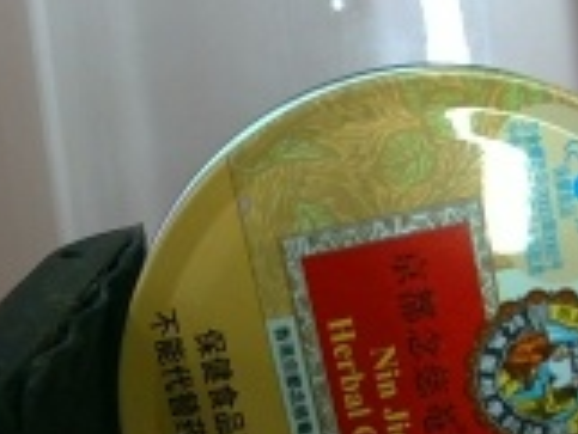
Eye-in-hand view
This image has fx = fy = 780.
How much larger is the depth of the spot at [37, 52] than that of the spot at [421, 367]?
Estimated 109 millimeters.
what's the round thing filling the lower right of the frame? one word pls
Tin
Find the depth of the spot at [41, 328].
Roughly 73 millimeters.
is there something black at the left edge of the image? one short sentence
Yes, there's a black piece at the lower left edge.
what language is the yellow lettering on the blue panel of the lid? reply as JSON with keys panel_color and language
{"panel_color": "red", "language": "English"}
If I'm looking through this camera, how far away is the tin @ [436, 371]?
76 millimeters from the camera.
